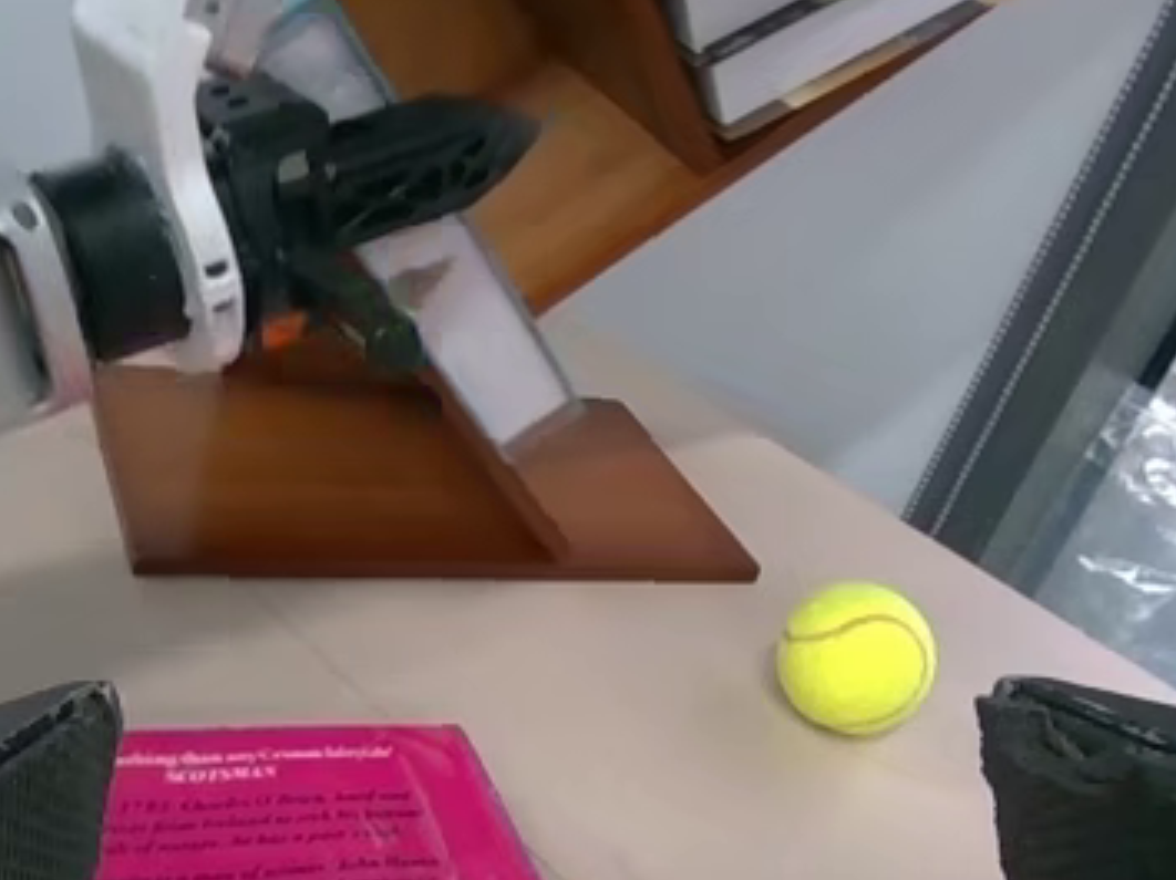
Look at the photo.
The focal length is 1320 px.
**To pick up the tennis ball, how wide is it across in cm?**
Close to 5.8cm.

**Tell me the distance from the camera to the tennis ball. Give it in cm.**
Looks like 49.4cm.

